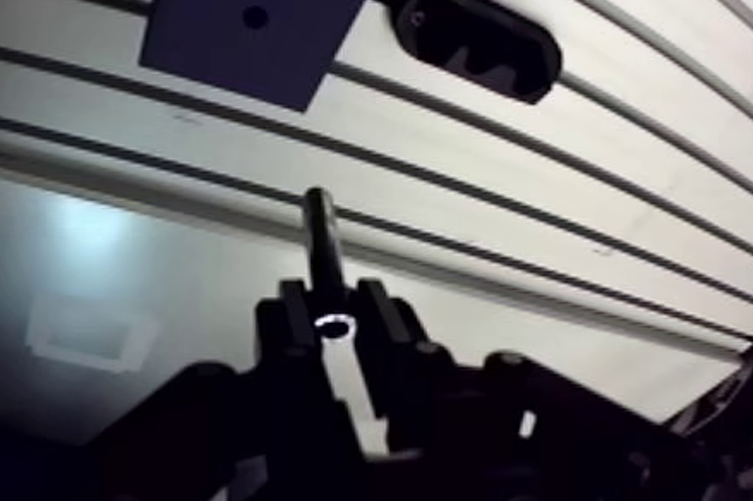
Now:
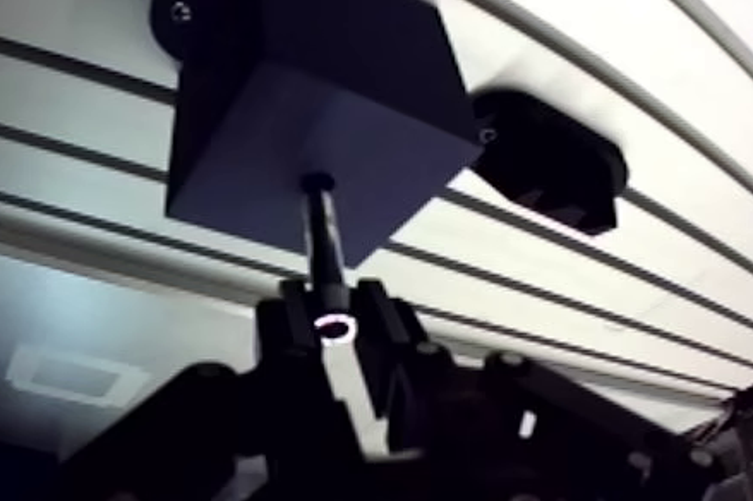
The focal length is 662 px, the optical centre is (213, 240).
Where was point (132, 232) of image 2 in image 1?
[136, 157]
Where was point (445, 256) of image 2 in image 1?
[415, 164]
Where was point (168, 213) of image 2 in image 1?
[141, 59]
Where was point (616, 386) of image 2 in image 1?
[621, 329]
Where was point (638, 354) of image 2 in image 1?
[639, 288]
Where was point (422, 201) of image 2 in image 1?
[343, 28]
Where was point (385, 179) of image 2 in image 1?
[306, 6]
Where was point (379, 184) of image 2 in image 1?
[303, 12]
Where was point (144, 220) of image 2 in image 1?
[144, 142]
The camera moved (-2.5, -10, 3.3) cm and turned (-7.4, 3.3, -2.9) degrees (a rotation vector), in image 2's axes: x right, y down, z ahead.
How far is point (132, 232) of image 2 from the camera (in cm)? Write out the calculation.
In image 1: (136, 157)
Lens distortion: small
Without the rotation = (136, 157) rotated by (7.4, -3.3, 2.9) degrees = (101, 62)
Parallax in y = 62 - 232 = -170 px
Pixels from centre = 62 - 240 = -178 px
Depth = (focal length * move down - pixels from centre * move ahead) / parallax = (662 * (-10) - (-178) * 3.3) / (-170) = (-6620 - (-587.4)) / (-170) = -6032.6 / (-170) = 35.5 cm
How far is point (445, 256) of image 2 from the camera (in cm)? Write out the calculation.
In image 1: (415, 164)
Lens distortion: too large to triangulate
Estimated depth: about 35.6 cm
